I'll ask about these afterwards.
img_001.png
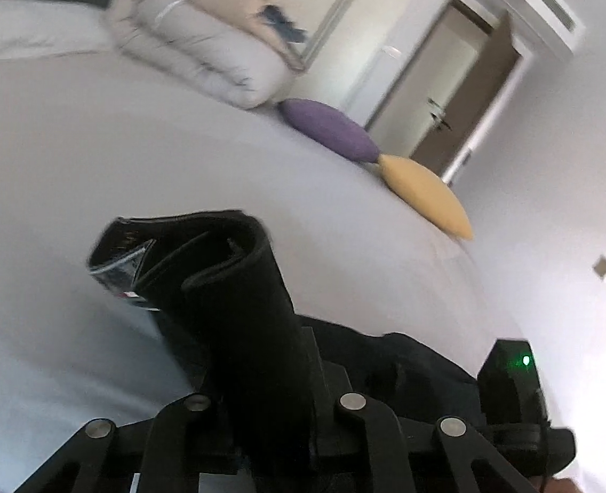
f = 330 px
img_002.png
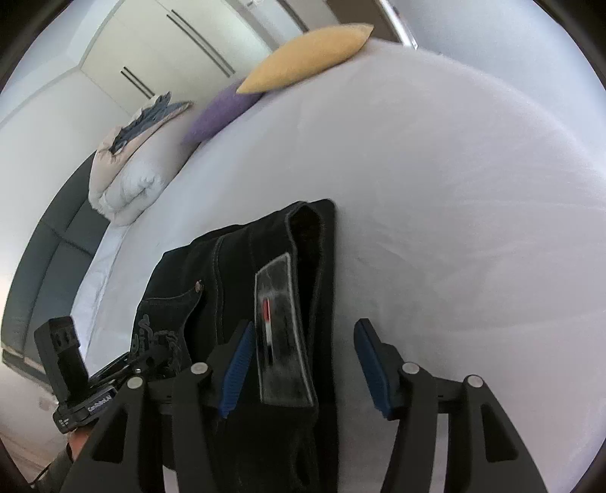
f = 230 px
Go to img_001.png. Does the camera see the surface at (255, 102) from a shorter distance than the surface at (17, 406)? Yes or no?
no
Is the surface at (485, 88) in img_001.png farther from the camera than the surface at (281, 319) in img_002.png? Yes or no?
yes
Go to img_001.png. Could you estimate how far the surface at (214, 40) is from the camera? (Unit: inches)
32.8
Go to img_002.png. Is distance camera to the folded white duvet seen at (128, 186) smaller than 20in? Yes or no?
no
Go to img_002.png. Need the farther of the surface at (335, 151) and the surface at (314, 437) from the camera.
surface at (335, 151)
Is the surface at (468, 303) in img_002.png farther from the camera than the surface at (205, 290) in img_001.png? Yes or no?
yes
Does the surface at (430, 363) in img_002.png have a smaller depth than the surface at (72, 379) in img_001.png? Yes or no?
yes
